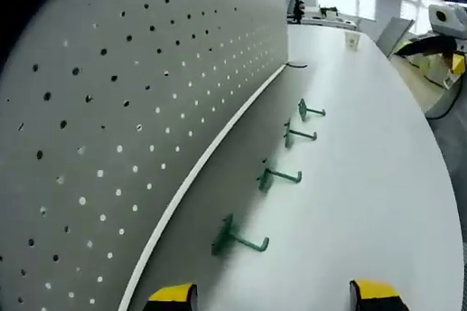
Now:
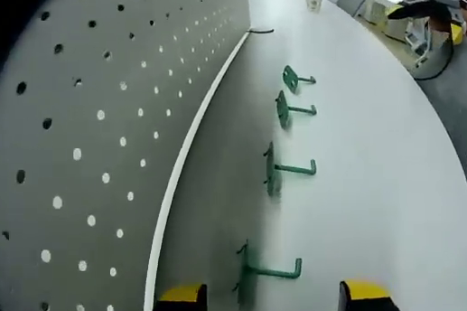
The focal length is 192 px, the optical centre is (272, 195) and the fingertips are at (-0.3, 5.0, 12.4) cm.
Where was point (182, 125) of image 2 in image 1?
[200, 144]
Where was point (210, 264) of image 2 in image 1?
[202, 225]
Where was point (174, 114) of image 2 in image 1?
[195, 135]
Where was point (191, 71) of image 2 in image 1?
[216, 102]
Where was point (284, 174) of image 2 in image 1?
[275, 178]
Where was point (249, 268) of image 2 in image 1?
[229, 233]
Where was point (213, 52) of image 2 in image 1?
[246, 80]
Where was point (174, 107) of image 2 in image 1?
[195, 129]
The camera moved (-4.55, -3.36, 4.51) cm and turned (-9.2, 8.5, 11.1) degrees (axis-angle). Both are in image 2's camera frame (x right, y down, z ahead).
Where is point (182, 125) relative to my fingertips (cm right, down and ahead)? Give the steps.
In image 1: (200, 144)
Lens distortion: too large to triangulate
Depth by eye ~ 16.2 cm
Right of the camera ~ -8.7 cm
Down from the camera ~ -6.9 cm
Offset = (right, down, depth) - fingertips = (-8.7, -6.9, 16.2) - (-0.3, 5.0, 12.4) = (-8.4, -11.9, 3.8) cm
Between the fingers? no
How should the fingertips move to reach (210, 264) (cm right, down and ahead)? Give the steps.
In image 1: (202, 225)
Lens distortion: small
With the camera's turn undone = (202, 225) rotated by (9.2, -8.5, -11.1) degrees = (174, 211)
Shift in y = 211 - 264 = -53 px
Pixels from centre = 211 - 195 = 16 px
Depth = (focal length * move down - pixels from centre * move ahead) / shift = (192 * (-3.36) - 16 * 4.51) / (-53) = (-645.12 - 72.16) / (-53) = -717.28 / (-53) = 13.5 cm
Right of the camera ~ -4.7 cm
Down from the camera ~ 5.2 cm
Offset = (right, down, depth) - fingertips = (-4.7, 5.2, 13.5) - (-0.3, 5.0, 12.4) = (-4.4, 0.2, 1.1) cm
Between the fingers? maybe
